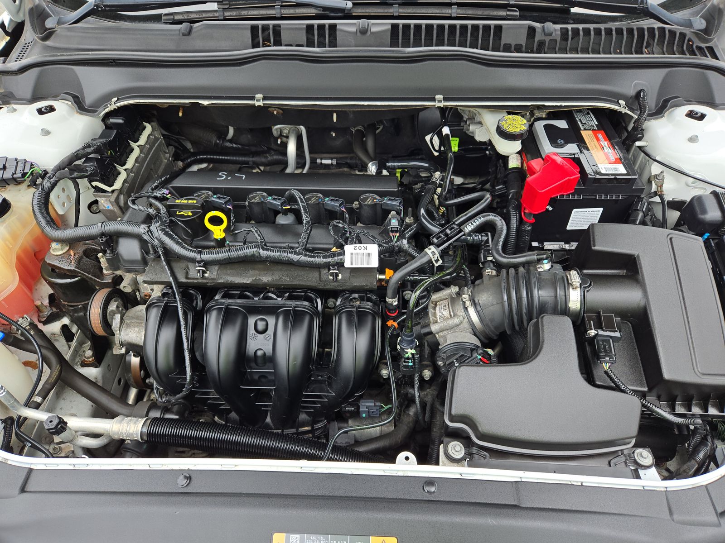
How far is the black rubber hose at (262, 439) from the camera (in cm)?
63.8
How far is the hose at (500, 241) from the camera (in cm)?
71.5
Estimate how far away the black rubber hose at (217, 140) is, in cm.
104.5
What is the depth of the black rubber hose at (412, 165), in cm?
88.1
